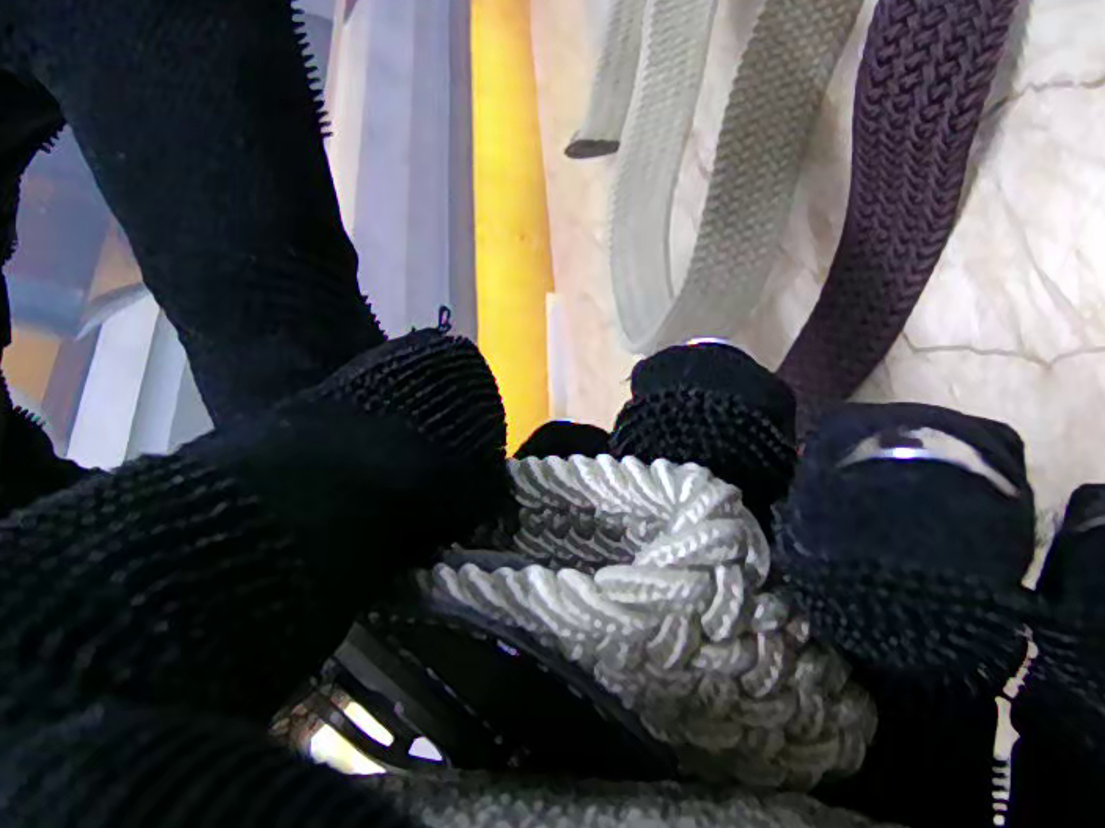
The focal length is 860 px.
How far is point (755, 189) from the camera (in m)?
0.303
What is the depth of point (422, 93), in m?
0.694
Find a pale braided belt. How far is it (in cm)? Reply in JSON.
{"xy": [692, 632], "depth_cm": 7.5}
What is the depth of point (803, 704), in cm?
7.7
